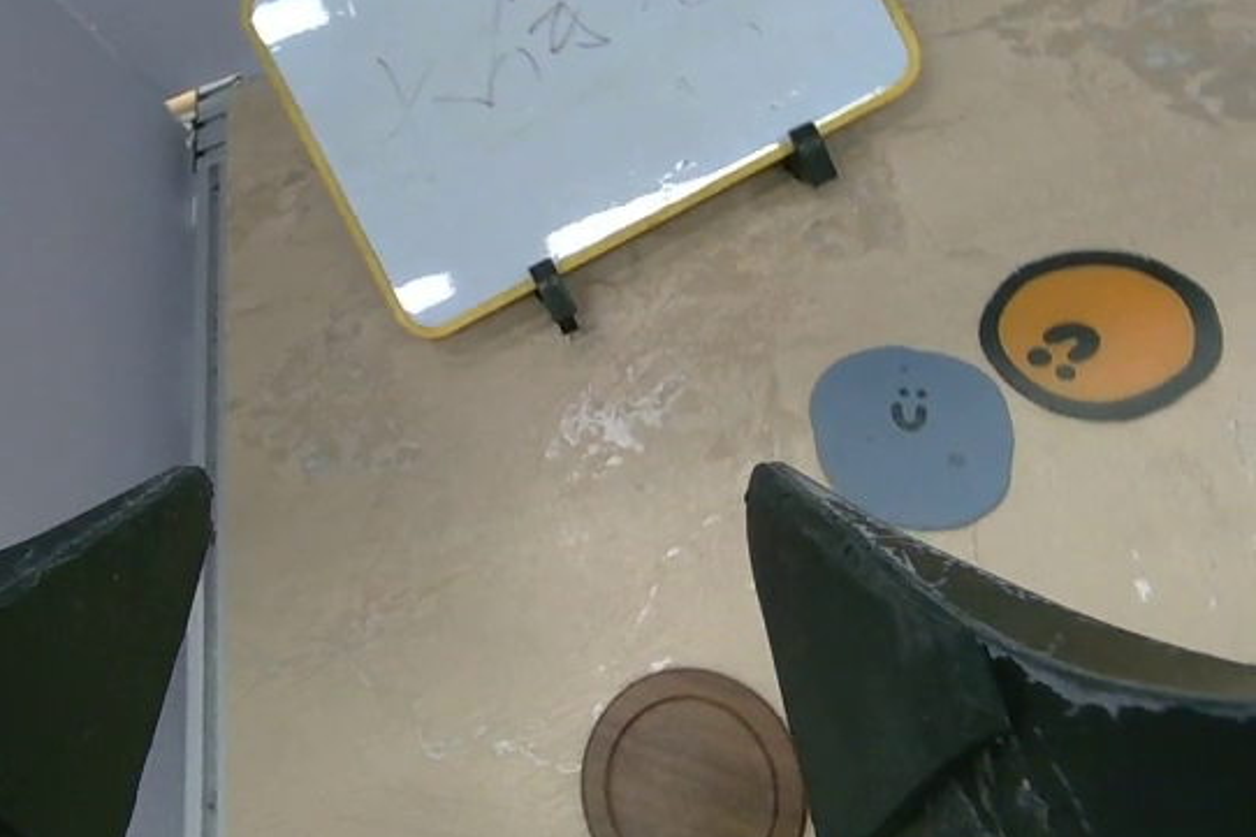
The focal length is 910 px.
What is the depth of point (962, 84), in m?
0.473
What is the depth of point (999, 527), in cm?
37.2
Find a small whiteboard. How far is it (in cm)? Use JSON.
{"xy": [589, 26], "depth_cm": 46.2}
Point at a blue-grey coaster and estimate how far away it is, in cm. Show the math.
Location: (914, 430)
Edges: (816, 437), (1011, 437)
Span in the image = 1011 - 816 = 195 px
Real span: about 8.1 cm
Distance = focal length * real span / span in the image = 910 * 8.1 / 195 = 37.8 cm
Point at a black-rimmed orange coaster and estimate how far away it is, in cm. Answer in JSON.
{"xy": [1099, 332], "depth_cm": 39.3}
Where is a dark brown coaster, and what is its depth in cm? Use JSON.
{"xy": [691, 780], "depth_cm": 36.0}
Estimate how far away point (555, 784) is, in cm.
38.2
